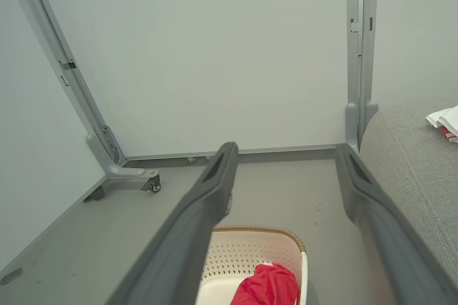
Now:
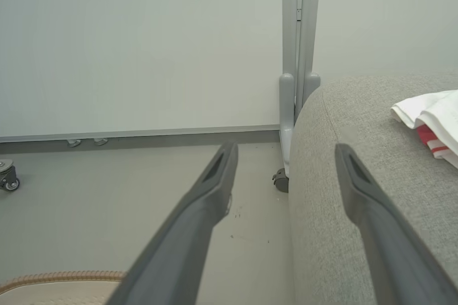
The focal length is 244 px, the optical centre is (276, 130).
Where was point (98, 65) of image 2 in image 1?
[219, 103]
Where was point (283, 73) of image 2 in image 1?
[348, 103]
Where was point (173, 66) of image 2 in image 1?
[268, 102]
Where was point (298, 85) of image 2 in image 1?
[360, 111]
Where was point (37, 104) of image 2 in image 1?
[175, 131]
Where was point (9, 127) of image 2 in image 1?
[152, 148]
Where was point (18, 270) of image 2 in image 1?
hidden
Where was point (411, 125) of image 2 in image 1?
[436, 126]
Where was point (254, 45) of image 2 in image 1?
[326, 84]
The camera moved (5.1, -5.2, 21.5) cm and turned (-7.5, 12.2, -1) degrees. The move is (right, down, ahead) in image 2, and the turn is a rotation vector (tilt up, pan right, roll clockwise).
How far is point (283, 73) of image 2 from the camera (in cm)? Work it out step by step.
In image 1: (348, 103)
Lens distortion: small
Without the rotation = (348, 103) rotated by (7.5, -12.2, 1) degrees = (296, 72)
Parallax in x = 296 - 283 = 13 px
Pixels from centre = 296 - 276 = 20 px
Depth = (focal length * move right - pixels from centre * move ahead) / parallax = (244 * 5.1 - 20 * 21.5) / 13 = (1244.4 - 430) / 13 = 814.4 / 13 = 62.6 cm
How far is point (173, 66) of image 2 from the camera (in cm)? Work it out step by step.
In image 1: (268, 102)
Lens distortion: small
Without the rotation = (268, 102) rotated by (7.5, -12.2, 1) degrees = (215, 67)
Parallax in x = 215 - 173 = 42 px
Pixels from centre = 215 - 276 = -61 px
Depth = (focal length * move right - pixels from centre * move ahead) / parallax = (244 * 5.1 - (-61) * 21.5) / 42 = (1244.4 - (-1311.5)) / 42 = 2555.9 / 42 = 60.9 cm
